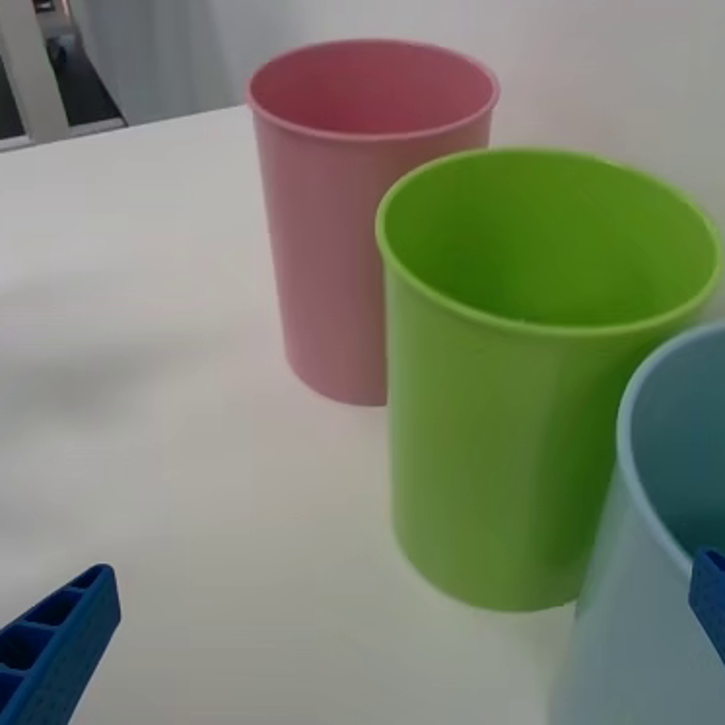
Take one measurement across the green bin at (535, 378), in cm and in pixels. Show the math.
True size ≈ 26.5 cm
Edge pixels: (407, 559), (588, 156)
Apparent size = √((588 − 407)² + (559 − 156)²) = 442 px
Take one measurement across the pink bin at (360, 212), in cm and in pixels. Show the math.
True size ≈ 23.0 cm
Edge pixels: (282, 329), (398, 39)
Apparent size = √((398 − 282)² + (329 − 39)²) = 312 px
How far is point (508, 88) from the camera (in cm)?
63.2
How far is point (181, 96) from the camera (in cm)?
177.0
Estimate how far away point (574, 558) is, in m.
0.44
